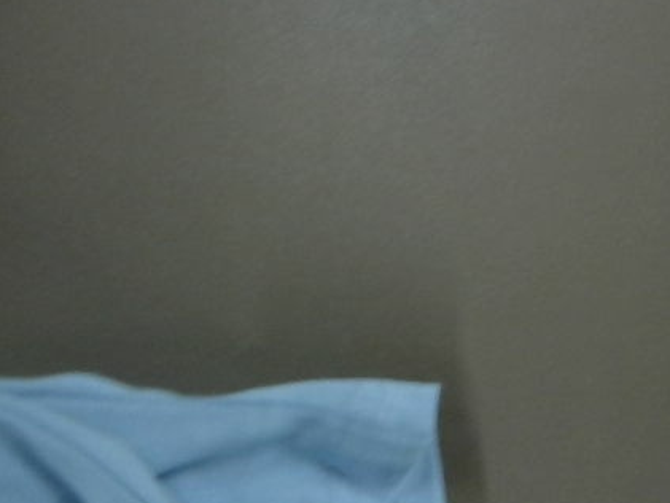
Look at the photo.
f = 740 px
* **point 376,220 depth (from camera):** 0.187 m
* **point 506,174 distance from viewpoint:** 0.197 m
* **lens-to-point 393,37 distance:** 0.194 m
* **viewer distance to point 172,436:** 0.164 m
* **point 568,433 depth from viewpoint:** 0.192 m
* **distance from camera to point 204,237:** 0.176 m
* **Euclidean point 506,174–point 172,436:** 0.107 m
